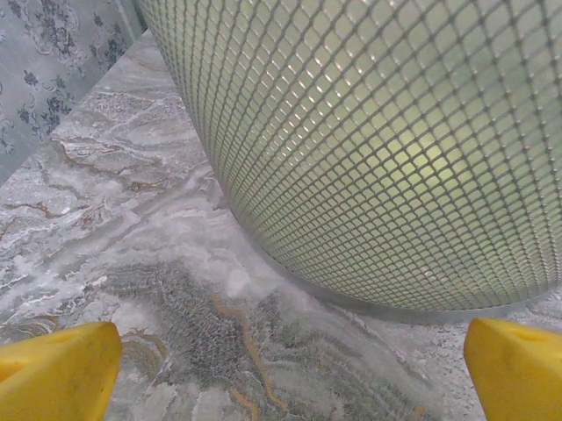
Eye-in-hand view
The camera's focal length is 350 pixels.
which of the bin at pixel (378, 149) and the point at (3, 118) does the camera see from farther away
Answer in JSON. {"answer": "point at (3, 118)"}
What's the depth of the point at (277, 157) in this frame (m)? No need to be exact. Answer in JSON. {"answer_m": 0.09}
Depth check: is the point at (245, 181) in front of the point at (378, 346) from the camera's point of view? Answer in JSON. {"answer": true}
